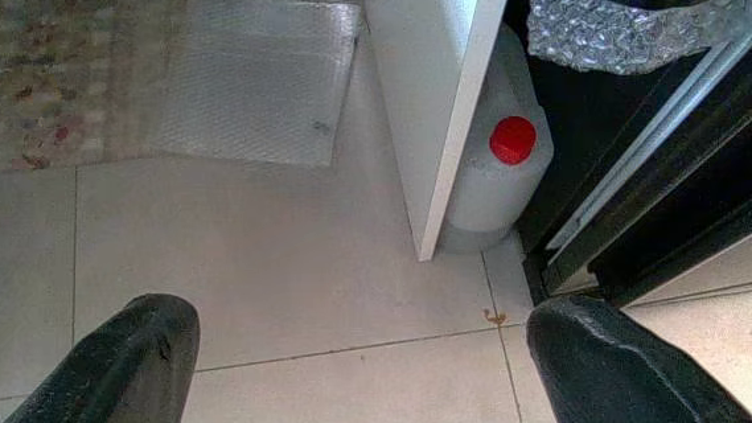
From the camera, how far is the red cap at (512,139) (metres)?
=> 0.507m.
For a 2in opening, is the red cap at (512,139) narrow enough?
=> Yes.
